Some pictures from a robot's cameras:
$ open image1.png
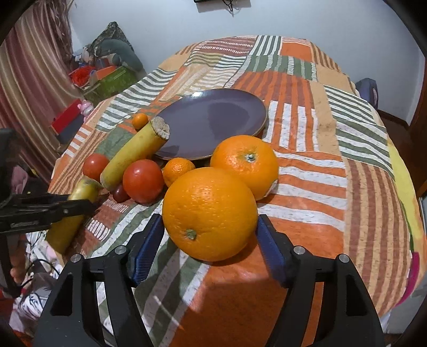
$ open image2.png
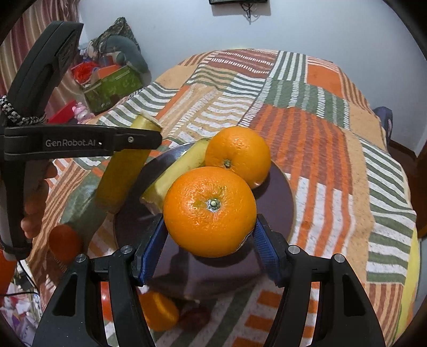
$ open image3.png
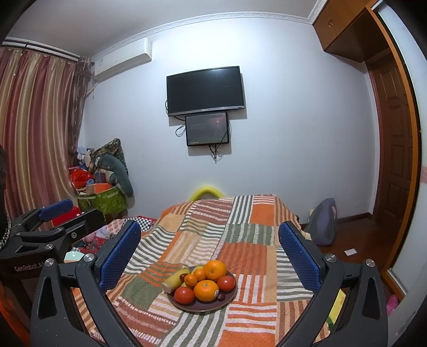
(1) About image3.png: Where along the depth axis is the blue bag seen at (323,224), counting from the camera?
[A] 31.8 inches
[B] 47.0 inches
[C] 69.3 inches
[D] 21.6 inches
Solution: [B] 47.0 inches
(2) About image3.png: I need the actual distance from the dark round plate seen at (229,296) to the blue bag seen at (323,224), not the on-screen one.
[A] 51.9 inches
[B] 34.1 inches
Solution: [A] 51.9 inches
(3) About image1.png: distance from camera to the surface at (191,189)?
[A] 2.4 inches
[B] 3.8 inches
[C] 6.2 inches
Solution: [B] 3.8 inches
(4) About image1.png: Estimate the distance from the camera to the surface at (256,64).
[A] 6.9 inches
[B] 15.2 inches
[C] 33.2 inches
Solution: [B] 15.2 inches
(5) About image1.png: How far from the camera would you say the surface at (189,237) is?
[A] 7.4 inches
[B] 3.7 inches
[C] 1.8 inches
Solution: [B] 3.7 inches
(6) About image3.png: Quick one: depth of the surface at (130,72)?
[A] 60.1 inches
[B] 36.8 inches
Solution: [A] 60.1 inches
